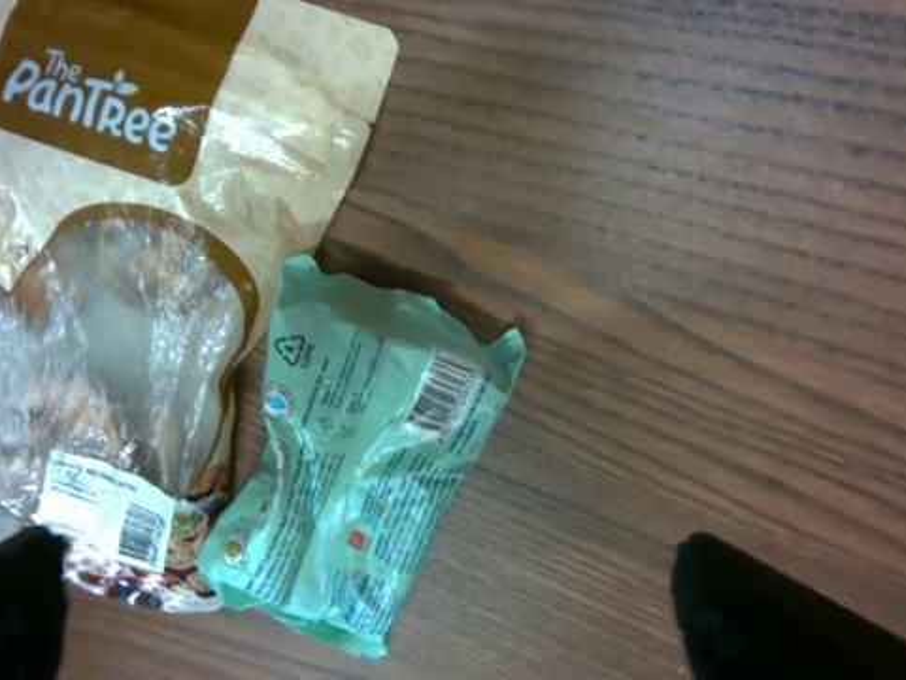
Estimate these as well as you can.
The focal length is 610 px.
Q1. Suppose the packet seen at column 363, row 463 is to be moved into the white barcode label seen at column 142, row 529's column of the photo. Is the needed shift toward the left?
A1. yes

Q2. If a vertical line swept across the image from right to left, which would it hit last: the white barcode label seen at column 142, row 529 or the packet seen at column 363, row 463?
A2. the white barcode label

